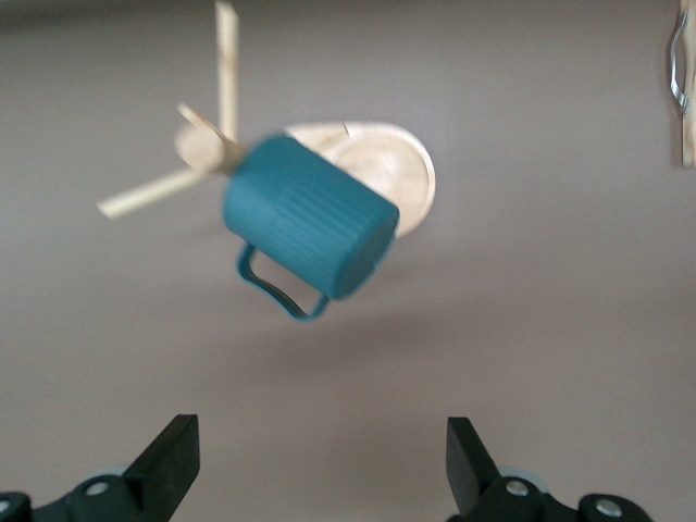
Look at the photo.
- From the camera, how far is the rack at [413, 179]? (Unit: centimetres)
- About 50.6cm.
